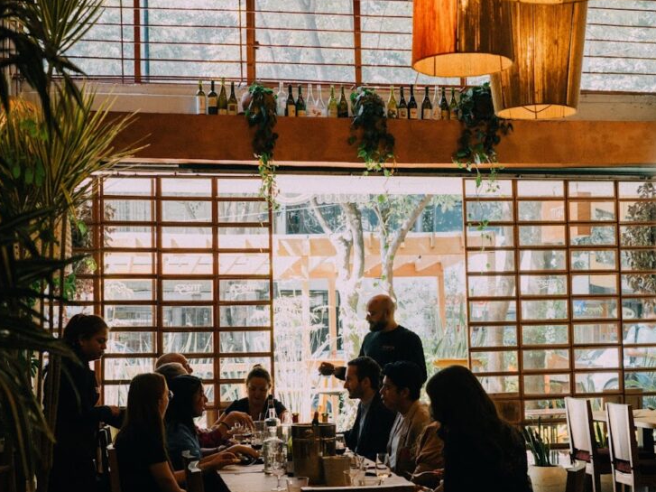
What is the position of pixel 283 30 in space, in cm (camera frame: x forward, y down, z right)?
(814, -188, -39)

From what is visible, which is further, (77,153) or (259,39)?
(259,39)

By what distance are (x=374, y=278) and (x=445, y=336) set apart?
1.52 meters

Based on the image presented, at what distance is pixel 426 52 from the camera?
1719mm

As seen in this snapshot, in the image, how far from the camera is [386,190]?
322 inches

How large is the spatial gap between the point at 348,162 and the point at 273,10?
70.9 inches

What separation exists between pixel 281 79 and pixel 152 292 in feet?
7.15

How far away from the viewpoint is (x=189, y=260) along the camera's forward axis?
773cm

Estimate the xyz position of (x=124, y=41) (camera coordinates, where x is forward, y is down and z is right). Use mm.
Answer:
(7756, -1709, -1710)

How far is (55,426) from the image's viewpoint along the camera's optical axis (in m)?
4.61

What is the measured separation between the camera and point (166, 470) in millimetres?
4130

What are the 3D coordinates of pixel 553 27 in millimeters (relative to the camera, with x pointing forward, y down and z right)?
(1700, -394, 406)

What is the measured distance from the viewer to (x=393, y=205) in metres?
14.2

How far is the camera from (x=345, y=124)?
24.0 ft

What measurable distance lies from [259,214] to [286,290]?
6.45 m

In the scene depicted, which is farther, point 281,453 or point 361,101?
point 361,101

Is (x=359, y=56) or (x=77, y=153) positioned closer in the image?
(x=77, y=153)

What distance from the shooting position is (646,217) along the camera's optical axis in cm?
847

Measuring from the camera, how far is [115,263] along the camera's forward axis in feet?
24.8

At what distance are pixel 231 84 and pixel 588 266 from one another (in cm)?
360

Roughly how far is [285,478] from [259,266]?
3.76m
